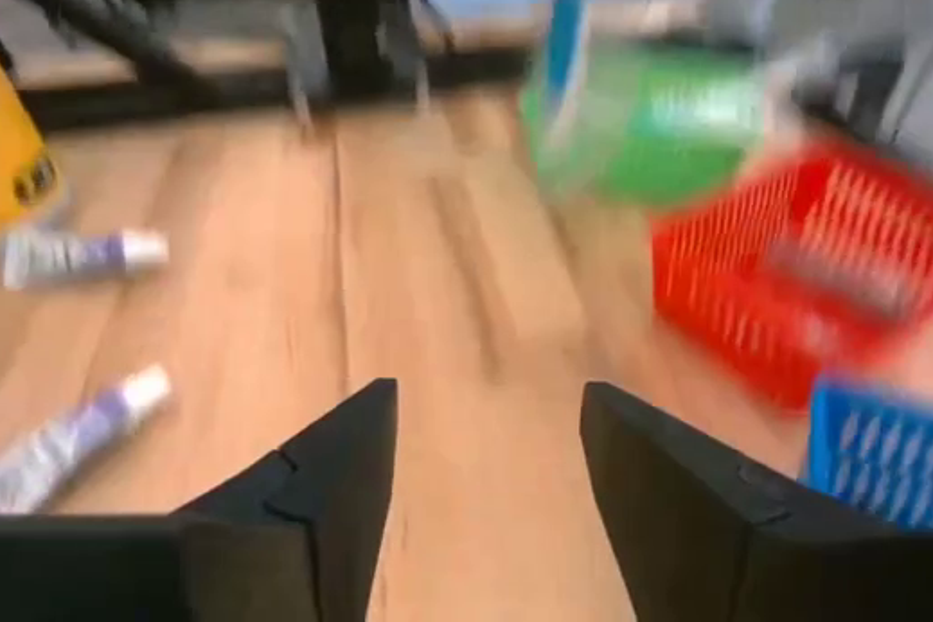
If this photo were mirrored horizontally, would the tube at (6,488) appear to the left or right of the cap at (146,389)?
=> right
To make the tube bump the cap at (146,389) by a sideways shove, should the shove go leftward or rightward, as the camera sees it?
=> rightward
